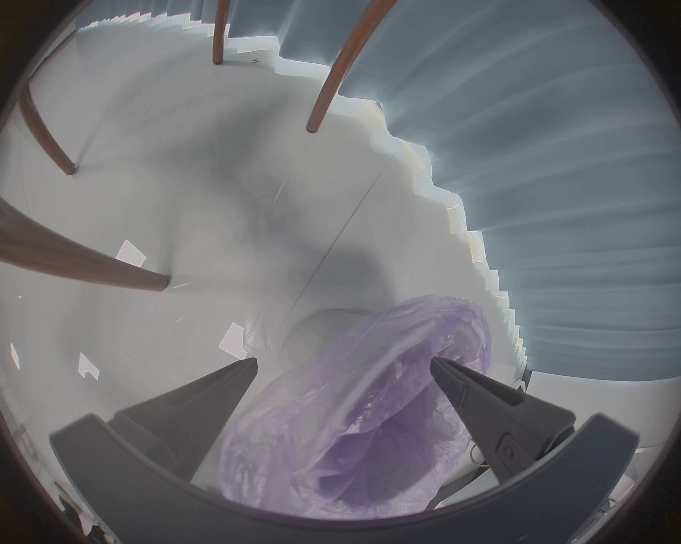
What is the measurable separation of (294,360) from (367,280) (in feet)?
0.722

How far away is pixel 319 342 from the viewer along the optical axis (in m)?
0.343

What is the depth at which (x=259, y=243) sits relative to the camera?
303 millimetres

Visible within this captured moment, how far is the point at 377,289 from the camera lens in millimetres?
409

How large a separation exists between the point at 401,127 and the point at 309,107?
9.31 inches

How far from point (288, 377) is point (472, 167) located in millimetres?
627

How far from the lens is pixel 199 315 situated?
251 mm

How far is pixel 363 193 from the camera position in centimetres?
40.5

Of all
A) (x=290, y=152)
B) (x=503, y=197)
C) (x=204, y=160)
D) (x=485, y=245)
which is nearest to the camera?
(x=204, y=160)

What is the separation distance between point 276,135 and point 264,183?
0.395 ft

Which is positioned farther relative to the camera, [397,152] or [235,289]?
[397,152]

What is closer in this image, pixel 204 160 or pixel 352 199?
pixel 204 160

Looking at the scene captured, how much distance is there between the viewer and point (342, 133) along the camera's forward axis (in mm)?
389

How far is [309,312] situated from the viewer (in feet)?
1.109

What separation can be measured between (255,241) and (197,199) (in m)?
0.129

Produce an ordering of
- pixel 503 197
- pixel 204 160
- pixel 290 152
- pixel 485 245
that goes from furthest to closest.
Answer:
pixel 485 245 > pixel 503 197 > pixel 290 152 > pixel 204 160

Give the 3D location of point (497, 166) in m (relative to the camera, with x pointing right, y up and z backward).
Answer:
(0.398, 0.270, -0.336)

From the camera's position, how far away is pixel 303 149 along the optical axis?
34.3 cm

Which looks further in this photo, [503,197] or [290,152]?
[503,197]

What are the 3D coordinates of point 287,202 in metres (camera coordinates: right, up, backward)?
(-0.100, 0.133, -0.327)

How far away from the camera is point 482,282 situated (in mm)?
674

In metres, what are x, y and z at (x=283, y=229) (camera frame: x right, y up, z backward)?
(-0.103, 0.078, -0.323)

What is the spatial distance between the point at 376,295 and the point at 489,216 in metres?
0.476
